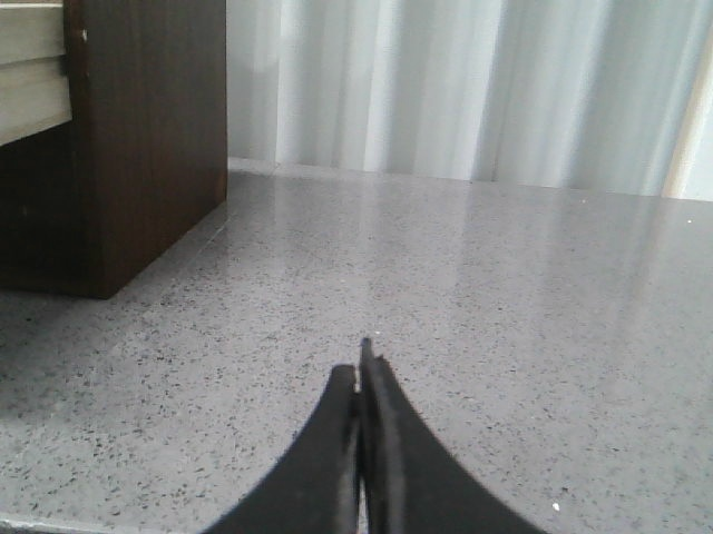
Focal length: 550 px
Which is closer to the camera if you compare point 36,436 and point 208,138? From the camera's viewpoint, the closer of point 36,436 and point 208,138 is point 36,436.
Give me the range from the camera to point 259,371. From where the picture was taken, point 259,371 is about 11.8 inches away.
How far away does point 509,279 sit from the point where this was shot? From the viewpoint of this photo, point 509,279 is 17.7 inches away.
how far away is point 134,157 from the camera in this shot Relative to the camera, point 134,157 sits at a depth of 14.6 inches.
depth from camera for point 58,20 The camera is separated from point 58,20 by 11.7 inches.
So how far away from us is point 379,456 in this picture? Point 379,456 sits 3.1 inches from the camera.
